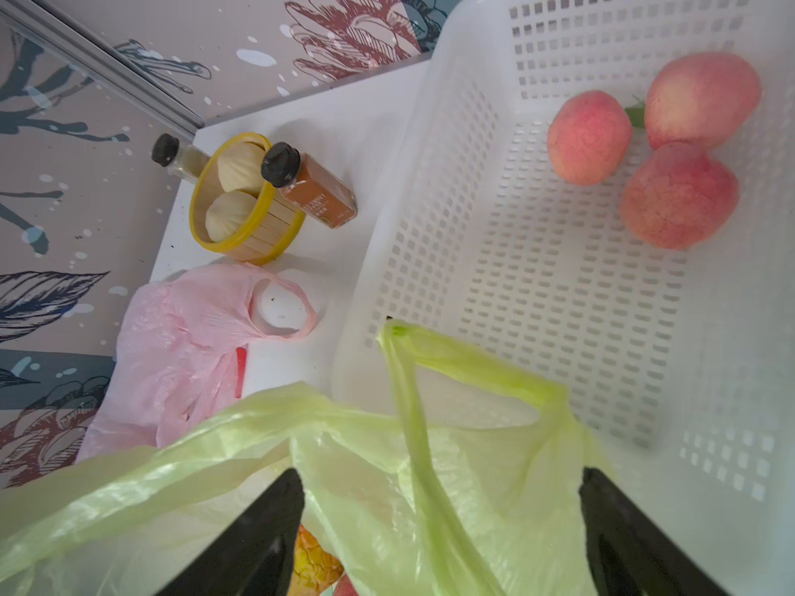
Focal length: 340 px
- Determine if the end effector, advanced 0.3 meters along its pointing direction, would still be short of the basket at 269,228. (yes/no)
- yes
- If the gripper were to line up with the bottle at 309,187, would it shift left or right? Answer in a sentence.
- To reach the bottle at 309,187, the hand has to go left.
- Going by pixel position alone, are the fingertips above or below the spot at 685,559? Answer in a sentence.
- In the image, the fingertips are above the spot at 685,559.
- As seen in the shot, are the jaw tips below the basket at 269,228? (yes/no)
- Yes.
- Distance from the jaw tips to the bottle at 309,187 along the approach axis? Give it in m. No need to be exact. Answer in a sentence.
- The approach depth from the fingertips to the bottle at 309,187 is about 0.31 meters.
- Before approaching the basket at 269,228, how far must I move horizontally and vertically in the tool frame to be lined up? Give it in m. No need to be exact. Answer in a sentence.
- The sideways and vertical offset from the gripper's axis to the basket at 269,228 is 0.22 meters to the left and 0.04 meters down.
